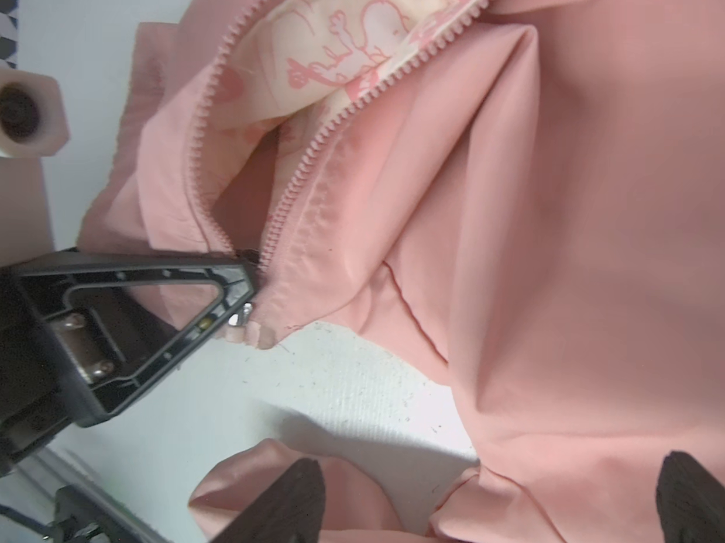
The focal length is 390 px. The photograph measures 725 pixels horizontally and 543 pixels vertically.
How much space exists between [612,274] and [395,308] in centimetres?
9.9

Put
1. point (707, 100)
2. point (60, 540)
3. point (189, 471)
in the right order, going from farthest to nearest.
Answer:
point (60, 540) > point (189, 471) > point (707, 100)

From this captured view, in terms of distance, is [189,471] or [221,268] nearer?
[221,268]

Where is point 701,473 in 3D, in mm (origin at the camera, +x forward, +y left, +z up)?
(67, -69, -40)

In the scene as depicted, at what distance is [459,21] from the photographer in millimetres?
119

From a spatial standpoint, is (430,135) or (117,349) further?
(117,349)

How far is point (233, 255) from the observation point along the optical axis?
190 millimetres

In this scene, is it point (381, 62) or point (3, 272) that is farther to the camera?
point (3, 272)

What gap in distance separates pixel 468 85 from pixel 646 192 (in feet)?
0.238

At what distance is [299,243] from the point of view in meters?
0.182

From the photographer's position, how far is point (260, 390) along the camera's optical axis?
1.021 ft

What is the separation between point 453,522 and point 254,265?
136mm

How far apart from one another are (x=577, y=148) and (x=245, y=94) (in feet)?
0.454

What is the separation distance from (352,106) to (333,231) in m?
0.051

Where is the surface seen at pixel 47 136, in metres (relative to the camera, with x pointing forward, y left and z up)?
(0.197, 0.122, 0.052)

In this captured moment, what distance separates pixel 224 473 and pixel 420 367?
0.129 m

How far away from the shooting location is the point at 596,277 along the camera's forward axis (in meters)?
0.130

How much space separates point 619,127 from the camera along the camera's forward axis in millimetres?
121

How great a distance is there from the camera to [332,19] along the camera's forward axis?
0.155 metres

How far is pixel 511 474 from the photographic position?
15.9 cm

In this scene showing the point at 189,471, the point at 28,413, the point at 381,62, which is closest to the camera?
the point at 381,62

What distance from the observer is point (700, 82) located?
0.106m

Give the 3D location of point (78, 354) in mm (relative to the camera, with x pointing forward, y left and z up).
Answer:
(194, 108, -31)
